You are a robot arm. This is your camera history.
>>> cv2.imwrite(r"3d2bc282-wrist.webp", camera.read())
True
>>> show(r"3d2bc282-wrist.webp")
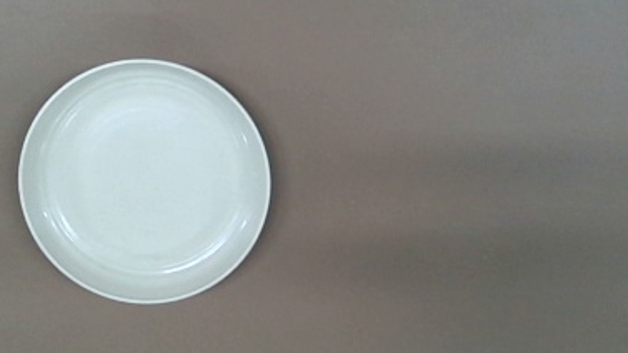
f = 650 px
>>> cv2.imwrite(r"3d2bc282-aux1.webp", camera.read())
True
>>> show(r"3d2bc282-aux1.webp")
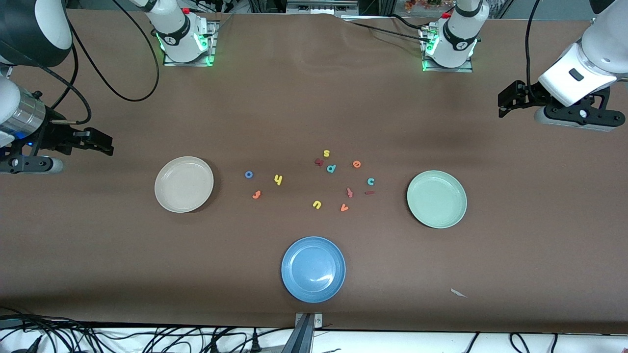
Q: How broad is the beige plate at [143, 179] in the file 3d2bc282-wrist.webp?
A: 7.8 inches.
